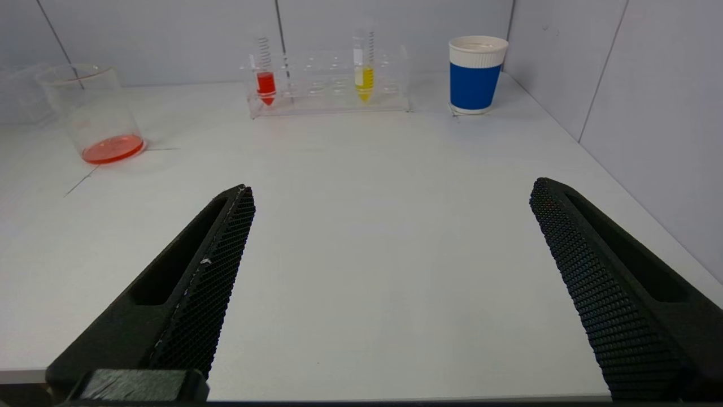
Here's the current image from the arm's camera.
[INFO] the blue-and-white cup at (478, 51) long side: 11.1 centimeters
